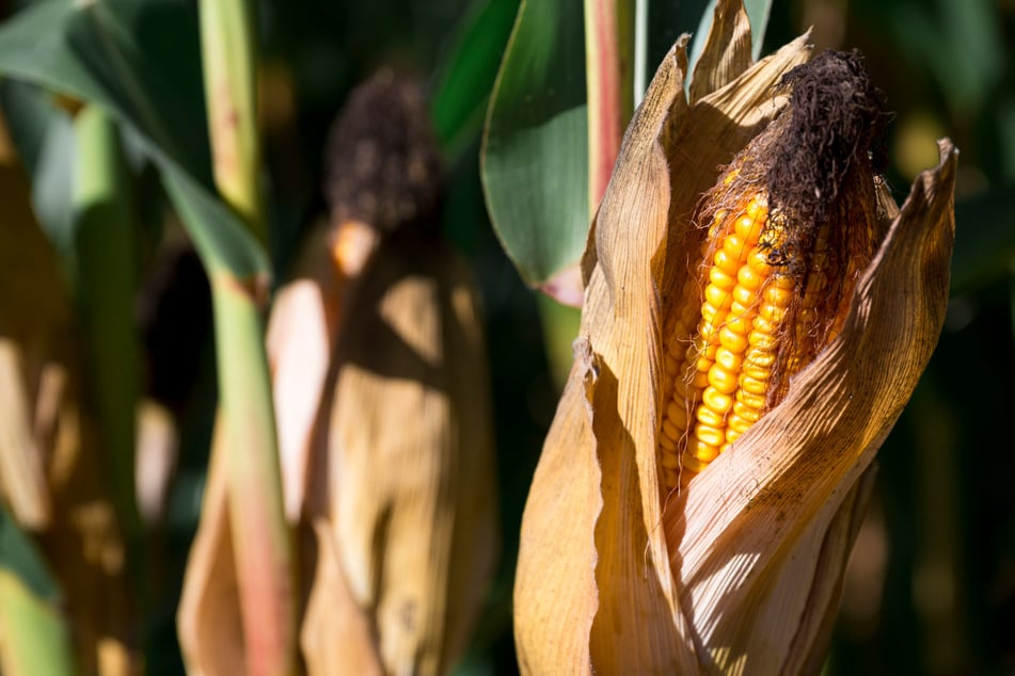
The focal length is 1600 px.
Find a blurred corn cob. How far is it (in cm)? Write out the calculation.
Position in the image: (383, 405)
Edges: (375, 81), (392, 670)
Span in pixels = √((392 - 375)² + (670 - 81)²) = 589 px
Actual span ≈ 22.4 cm
Depth = focal length × actual span / span in pixels = 1600 × 22.4 / 589 = 60.8 cm
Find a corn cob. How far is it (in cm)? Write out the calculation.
Position in the image: (770, 267)
Edges: (667, 491), (856, 59)
Span in pixels = √((856 - 667)² + (491 - 59)²) = 472 px
Actual span ≈ 13.1 cm
Depth = focal length × actual span / span in pixels = 1600 × 13.1 / 472 = 44.4 cm
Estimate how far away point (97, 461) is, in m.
0.628
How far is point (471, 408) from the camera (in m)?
0.618
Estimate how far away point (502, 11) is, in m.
0.586
